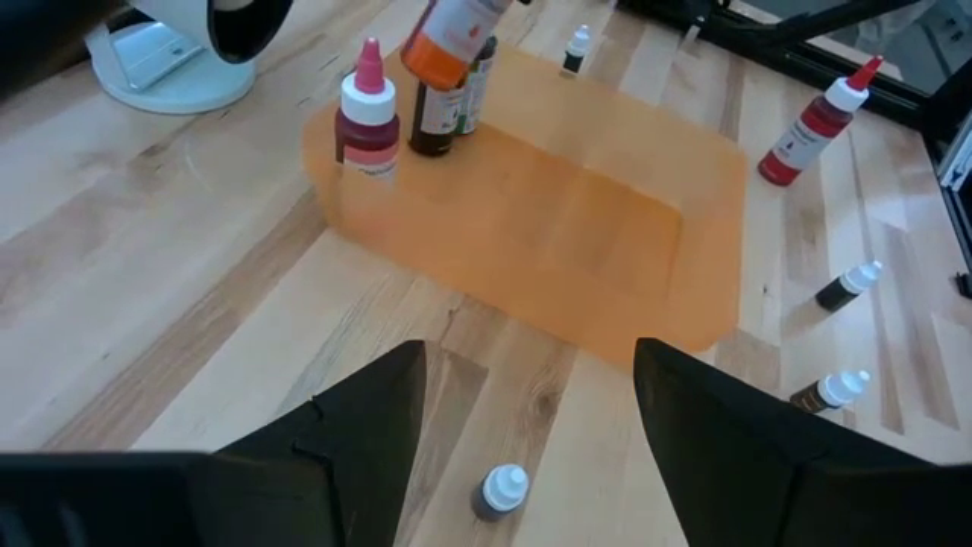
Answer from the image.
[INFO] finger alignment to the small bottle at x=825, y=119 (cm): 27.1 to the right, 4.2 up
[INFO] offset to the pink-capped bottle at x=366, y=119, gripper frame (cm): 7.3 to the left, 4.7 up, 16.3 forward
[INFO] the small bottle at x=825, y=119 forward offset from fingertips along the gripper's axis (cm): 33.6
